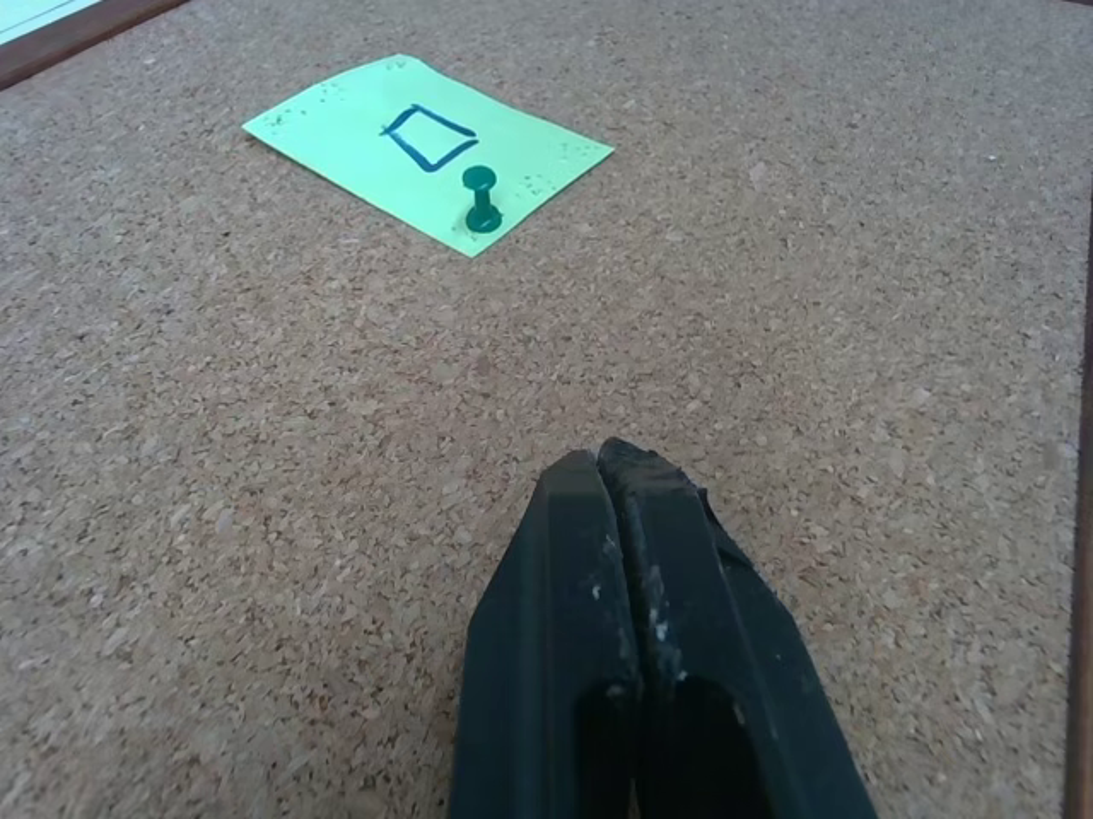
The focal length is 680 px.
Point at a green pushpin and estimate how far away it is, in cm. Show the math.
Pixel: (482, 195)
Edges: (479, 165), (484, 232)
Span in pixels = √((484 − 479)² + (232 − 165)²) = 67 px
Actual span ≈ 1.4 cm
Depth = focal length × actual span ÷ span in pixels = 680 × 1.4 ÷ 67 = 14.2 cm
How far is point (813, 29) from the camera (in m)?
0.20
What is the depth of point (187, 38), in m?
0.20
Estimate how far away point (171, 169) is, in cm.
15.7
